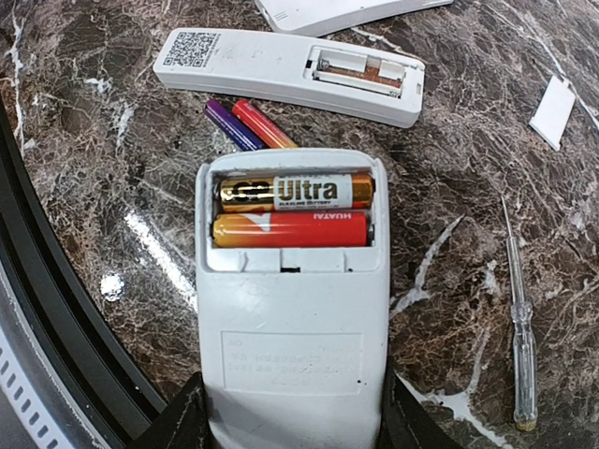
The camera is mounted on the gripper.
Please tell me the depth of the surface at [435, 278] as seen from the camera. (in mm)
146 millimeters, roughly.

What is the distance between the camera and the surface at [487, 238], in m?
Close to 0.148 meters.

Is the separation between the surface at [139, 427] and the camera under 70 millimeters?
Nope.

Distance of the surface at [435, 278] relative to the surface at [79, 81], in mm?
My estimate is 268 millimeters.

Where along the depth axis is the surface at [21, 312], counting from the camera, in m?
Close to 0.157 meters.

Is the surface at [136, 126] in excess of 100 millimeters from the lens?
Yep.

